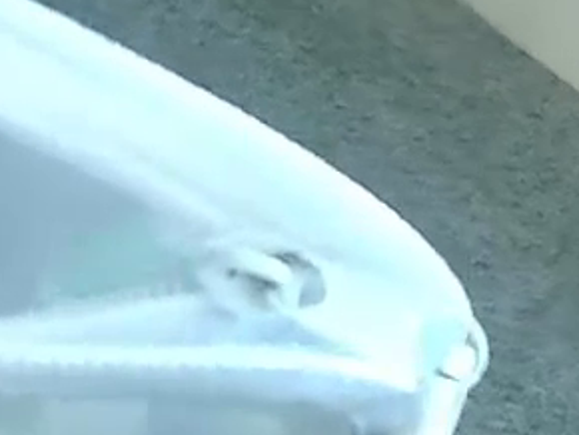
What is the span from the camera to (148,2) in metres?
0.53

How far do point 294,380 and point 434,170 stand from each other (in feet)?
1.08

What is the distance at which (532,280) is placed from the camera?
38.2 centimetres

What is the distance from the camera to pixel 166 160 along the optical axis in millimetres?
115

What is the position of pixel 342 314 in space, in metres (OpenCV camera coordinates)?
(0.007, 0.013, 0.117)

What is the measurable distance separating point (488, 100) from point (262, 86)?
0.12m

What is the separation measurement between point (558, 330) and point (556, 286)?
0.03 meters

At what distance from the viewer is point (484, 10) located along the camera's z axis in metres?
0.60

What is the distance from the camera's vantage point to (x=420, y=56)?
0.53m

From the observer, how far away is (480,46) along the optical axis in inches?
21.49

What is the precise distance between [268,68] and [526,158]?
143mm

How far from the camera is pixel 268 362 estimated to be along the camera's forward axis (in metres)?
0.12

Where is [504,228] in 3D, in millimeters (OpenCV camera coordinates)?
(98, 4, 408)

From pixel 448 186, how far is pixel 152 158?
0.33 m

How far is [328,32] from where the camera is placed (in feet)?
1.75

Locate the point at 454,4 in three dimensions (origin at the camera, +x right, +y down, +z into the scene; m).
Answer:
(0.106, -0.136, 0.586)

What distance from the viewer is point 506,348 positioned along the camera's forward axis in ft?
1.14
